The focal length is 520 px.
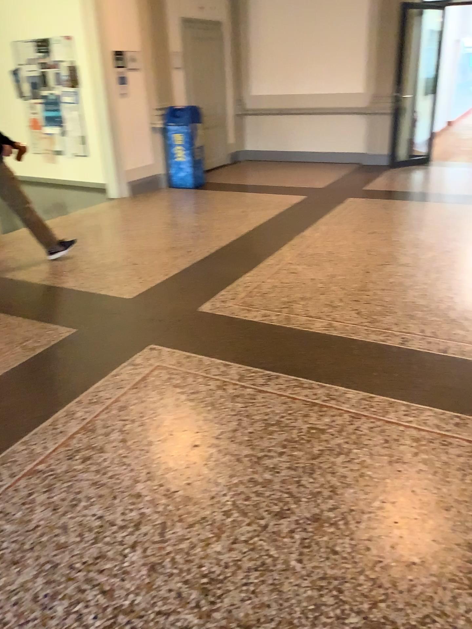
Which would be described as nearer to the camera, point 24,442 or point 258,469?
point 258,469

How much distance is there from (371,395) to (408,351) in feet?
1.68

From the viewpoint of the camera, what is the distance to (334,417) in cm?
239

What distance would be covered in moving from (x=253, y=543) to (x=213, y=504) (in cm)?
23

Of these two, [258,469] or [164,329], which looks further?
[164,329]

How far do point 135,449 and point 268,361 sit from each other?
940 millimetres

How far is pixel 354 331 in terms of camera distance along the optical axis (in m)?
3.16

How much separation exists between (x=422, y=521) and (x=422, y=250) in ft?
10.3

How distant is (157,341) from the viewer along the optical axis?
313 cm

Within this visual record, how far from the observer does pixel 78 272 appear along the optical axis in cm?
436

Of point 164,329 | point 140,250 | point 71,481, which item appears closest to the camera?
point 71,481

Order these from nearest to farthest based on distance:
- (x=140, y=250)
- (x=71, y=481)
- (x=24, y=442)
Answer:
1. (x=71, y=481)
2. (x=24, y=442)
3. (x=140, y=250)

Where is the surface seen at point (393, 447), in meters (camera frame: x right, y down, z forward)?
(0.66, 0.58, 2.19)

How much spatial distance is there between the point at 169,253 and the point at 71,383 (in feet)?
7.16

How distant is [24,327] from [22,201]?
1543 mm

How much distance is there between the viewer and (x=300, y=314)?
341cm

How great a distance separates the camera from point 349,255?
4488mm

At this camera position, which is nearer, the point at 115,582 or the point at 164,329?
the point at 115,582

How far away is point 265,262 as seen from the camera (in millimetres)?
4379

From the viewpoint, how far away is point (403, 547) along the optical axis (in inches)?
68.0

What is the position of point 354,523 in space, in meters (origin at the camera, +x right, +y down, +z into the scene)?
(0.42, 0.75, 1.83)

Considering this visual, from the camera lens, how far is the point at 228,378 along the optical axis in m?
2.73

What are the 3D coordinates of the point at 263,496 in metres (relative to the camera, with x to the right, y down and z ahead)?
(0.11, 0.71, 1.96)
